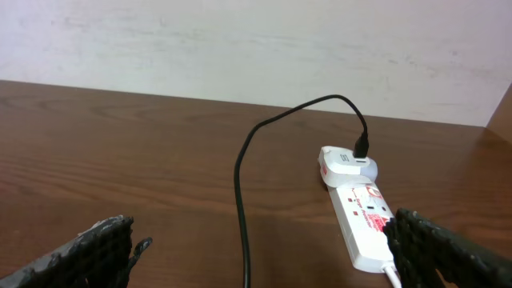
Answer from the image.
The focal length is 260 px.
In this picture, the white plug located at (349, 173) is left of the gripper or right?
right

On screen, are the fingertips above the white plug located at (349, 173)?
no

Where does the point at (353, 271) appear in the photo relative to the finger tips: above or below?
below

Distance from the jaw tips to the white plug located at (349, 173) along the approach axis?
22.1 centimetres

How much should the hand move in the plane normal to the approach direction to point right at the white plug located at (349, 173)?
12.3 centimetres to the right, then 10.6 centimetres down

